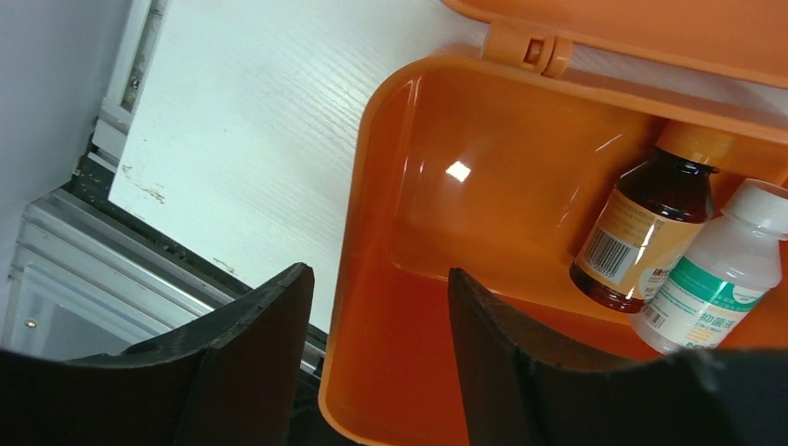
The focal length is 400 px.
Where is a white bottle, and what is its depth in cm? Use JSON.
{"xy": [726, 271], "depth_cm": 19.7}
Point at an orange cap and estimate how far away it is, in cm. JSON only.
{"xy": [696, 143], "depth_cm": 18.1}
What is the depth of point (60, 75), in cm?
24.2
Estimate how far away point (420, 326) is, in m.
0.24
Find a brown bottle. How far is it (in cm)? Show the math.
Position in the image: (658, 211)
Opposite edges: (617, 184), (691, 239)
Span in the image = √((691 - 617)² + (239 - 184)²) = 92 px
Physical span ≈ 4.3 cm
Depth = focal length · physical span / span in the image = 400 · 4.3 / 92 = 18.7 cm
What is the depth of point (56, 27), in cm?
22.0
